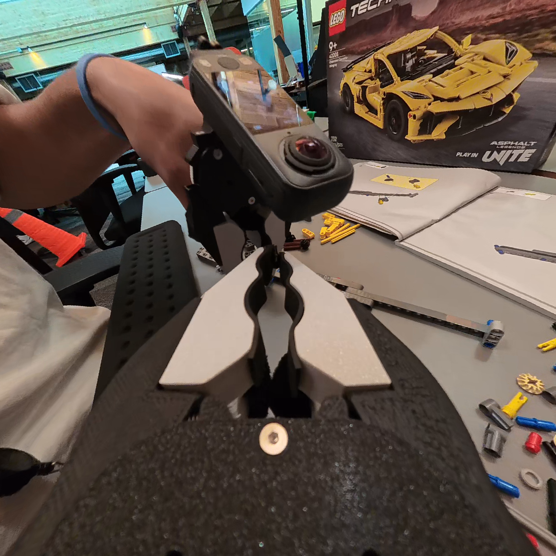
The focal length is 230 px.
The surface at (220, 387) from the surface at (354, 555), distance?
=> around 42mm
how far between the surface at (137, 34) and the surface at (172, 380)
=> around 7696mm
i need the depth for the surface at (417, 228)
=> around 285mm
